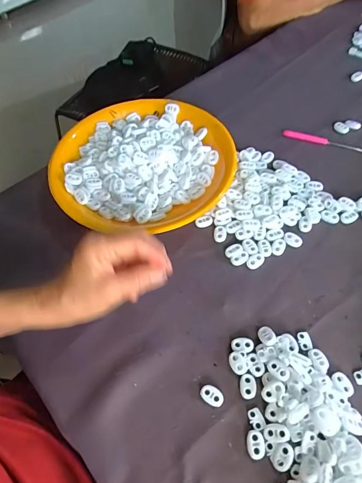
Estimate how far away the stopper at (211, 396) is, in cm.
33.4
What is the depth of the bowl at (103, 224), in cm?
47.8
